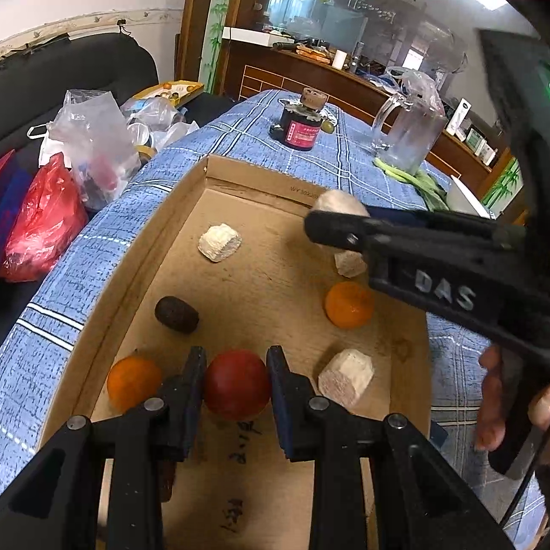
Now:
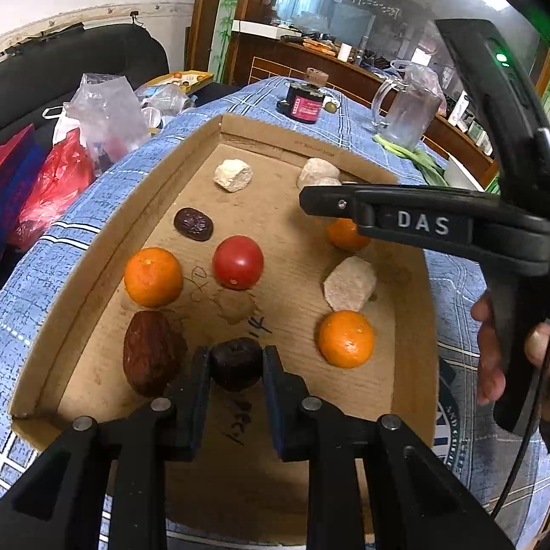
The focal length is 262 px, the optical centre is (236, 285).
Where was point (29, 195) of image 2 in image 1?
[14, 225]
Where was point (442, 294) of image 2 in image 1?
[441, 355]
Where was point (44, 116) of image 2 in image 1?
[29, 135]
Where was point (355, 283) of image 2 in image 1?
[350, 382]
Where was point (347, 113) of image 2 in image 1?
[345, 133]
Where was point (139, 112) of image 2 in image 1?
[125, 130]
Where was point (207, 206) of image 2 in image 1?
[191, 283]
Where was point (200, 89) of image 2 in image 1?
[190, 100]
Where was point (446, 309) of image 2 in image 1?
[443, 368]
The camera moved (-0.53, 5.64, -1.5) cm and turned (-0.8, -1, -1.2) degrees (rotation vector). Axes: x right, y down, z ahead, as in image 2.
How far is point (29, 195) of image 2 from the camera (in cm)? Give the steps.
In image 1: (14, 225)
Lens distortion: too large to triangulate
Depth ≈ 41.3 cm
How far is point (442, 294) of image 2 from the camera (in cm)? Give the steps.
In image 1: (441, 355)
Lens distortion: too large to triangulate
Depth ≈ 20.0 cm
